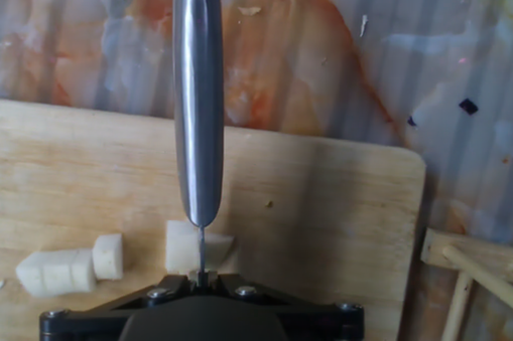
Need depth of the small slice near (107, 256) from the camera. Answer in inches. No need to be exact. Roughly 11 in.
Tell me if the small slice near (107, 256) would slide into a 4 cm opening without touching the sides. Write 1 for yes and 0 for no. 1
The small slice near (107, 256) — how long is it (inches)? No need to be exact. Roughly 1 in.
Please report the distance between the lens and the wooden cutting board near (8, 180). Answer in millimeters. Roughly 301 mm.
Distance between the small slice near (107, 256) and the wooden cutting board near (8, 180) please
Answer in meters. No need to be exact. Roughly 0.09 m.
